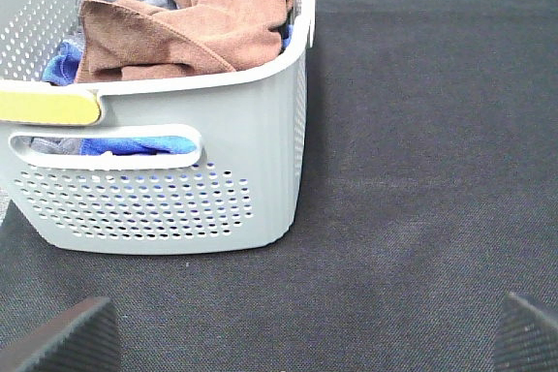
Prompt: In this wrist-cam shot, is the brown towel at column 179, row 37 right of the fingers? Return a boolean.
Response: false

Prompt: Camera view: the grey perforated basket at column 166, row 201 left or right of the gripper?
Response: left

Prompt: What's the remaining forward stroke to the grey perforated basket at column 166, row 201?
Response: 9.2 in

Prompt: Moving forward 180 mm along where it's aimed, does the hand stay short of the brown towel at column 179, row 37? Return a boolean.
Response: true

